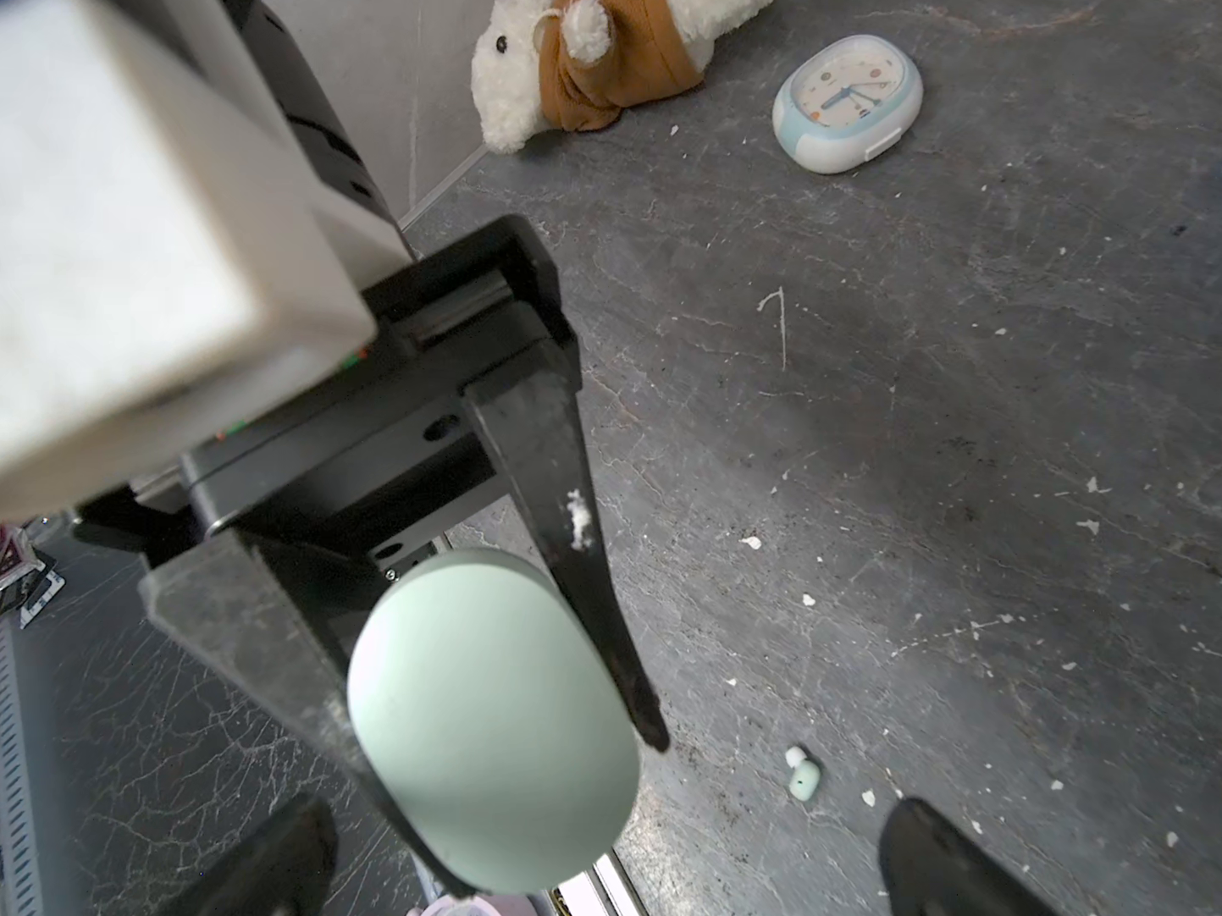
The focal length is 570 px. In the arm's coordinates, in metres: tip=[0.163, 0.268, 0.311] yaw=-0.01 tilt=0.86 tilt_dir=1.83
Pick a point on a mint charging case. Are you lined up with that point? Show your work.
Mint charging case: pixel (491, 720)
Going straight down, the gripper lands at: (616, 817)
Error right in the picture ≈ -0.017 m
Error up in the picture ≈ 0.016 m
Picture right, in the arm's axes = (cos(yaw), sin(yaw)) = (cos(-0.01), sin(-0.01)) = (1.000, -0.010)
Picture up, in the arm's axes = (-sin(yaw), cos(yaw)) = (0.010, 1.000)
Move = error right × picture right + error up × picture up = -0.017 × (1.000, -0.010) + 0.016 × (0.010, 1.000) = (-0.017, 0.016) m
New position = tip + move = (0.163, 0.268) + (-0.017, 0.016) = (0.146, 0.284) m
Distance to move = √((-0.017)² + 0.016²) = 0.023 m
Lined up (within 0.02 m)? 0.023 ≥ 0.02, so no
